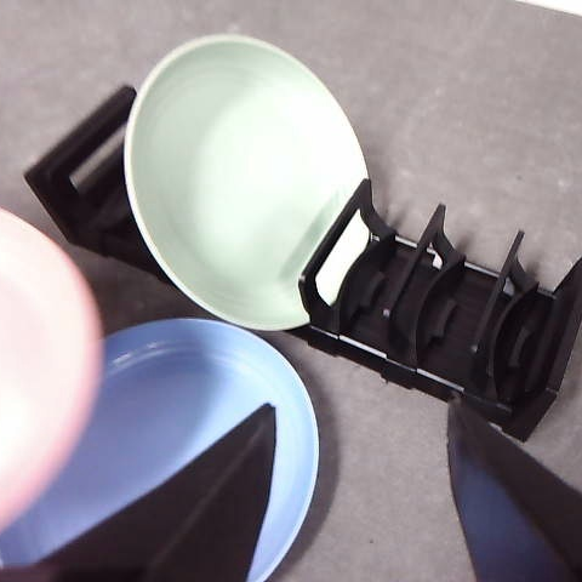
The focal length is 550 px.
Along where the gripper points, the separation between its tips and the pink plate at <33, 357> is 16.5 centimetres.
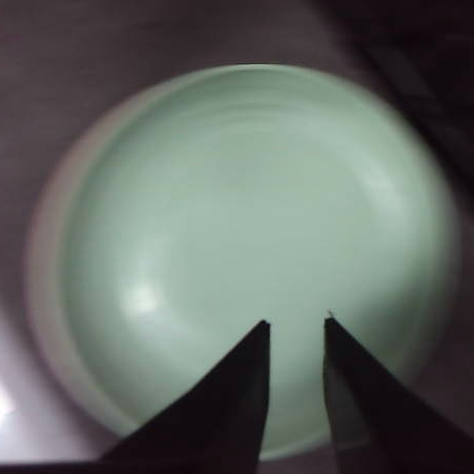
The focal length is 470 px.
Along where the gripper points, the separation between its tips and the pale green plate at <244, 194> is 16.3 centimetres.
